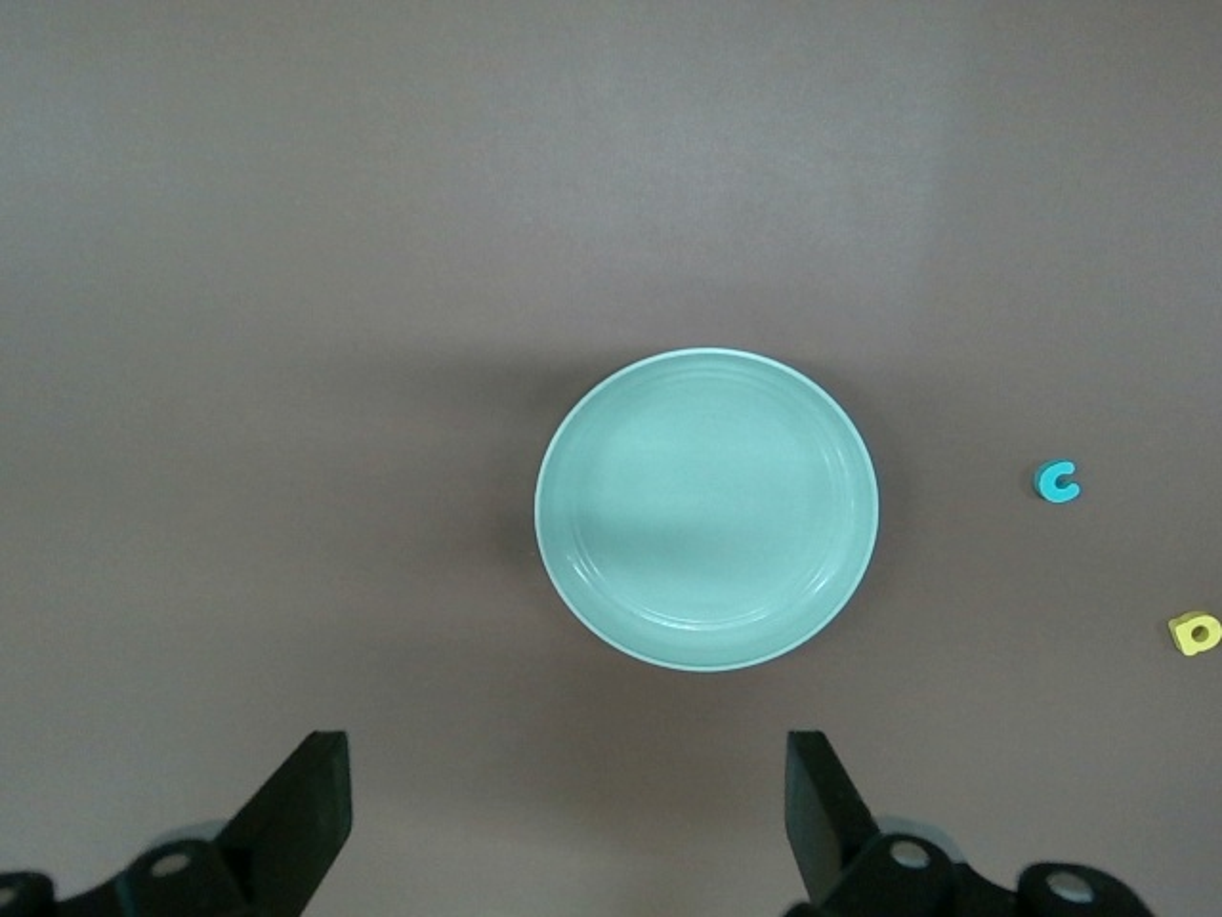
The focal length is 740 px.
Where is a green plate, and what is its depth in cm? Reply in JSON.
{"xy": [707, 497], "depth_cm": 44.7}
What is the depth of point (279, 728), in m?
0.515
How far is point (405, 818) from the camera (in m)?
0.529
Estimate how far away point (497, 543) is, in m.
0.468
